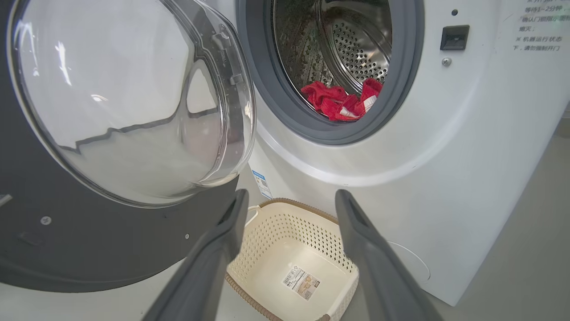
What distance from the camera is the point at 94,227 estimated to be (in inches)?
7.80

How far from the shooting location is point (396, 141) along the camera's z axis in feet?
0.96

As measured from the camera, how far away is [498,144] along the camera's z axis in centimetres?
19.7

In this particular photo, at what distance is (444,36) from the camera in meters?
0.20

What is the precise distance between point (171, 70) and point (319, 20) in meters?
0.46

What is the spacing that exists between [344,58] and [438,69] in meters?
0.42

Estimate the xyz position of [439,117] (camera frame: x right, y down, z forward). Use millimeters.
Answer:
(173, -46, 236)

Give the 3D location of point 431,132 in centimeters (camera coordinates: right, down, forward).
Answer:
(17.2, -3.1, 24.8)

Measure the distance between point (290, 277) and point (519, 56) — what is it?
1.694 feet

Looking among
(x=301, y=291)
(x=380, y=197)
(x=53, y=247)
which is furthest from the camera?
(x=301, y=291)

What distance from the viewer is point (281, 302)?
452 mm

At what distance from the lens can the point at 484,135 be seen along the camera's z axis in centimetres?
20.2

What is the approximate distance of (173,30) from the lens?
228mm

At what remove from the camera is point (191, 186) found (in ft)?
0.92

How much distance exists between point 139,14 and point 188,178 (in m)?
0.18

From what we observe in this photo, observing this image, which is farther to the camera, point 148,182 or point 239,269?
point 239,269

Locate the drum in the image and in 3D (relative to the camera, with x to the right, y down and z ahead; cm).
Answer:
(356,40), at (19.4, -31.5, 56.8)

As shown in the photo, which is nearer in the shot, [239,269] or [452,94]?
[452,94]
